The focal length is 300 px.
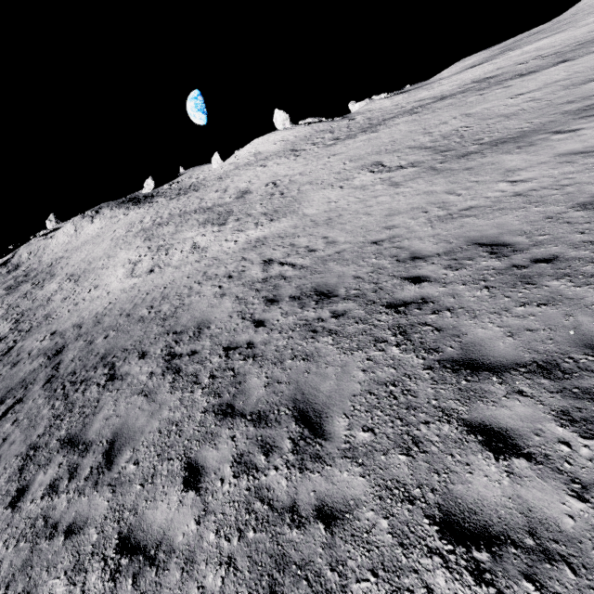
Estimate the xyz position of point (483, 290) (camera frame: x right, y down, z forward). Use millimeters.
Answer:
(3495, -113, 5578)

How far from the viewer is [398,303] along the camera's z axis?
249 inches

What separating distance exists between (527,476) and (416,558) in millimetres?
1333

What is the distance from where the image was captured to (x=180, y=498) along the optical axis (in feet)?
13.9

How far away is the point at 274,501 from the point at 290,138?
4597 centimetres

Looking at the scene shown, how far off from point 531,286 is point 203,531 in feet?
20.5

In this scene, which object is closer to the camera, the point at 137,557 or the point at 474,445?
the point at 474,445

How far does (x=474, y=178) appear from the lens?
35.8ft

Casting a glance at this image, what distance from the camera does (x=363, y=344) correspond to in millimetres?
5582

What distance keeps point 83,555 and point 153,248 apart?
79.5ft

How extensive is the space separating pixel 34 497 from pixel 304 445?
5386 mm

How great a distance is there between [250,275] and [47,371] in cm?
853

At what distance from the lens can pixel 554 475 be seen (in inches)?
111

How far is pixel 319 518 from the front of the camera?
3.30 meters

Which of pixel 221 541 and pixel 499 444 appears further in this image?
pixel 221 541

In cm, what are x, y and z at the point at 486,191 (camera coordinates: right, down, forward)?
(615, -341, 962)

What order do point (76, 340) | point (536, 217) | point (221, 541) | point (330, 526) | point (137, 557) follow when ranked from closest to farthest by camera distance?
point (330, 526) → point (221, 541) → point (137, 557) → point (536, 217) → point (76, 340)

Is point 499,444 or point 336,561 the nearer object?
point 336,561

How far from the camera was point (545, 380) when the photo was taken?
365cm

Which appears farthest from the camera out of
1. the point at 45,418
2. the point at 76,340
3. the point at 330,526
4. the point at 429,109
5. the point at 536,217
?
the point at 429,109

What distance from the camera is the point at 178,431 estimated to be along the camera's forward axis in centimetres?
552

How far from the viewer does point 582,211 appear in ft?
21.5

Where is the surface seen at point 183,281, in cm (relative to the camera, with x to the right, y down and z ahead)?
(-579, -78, 1513)
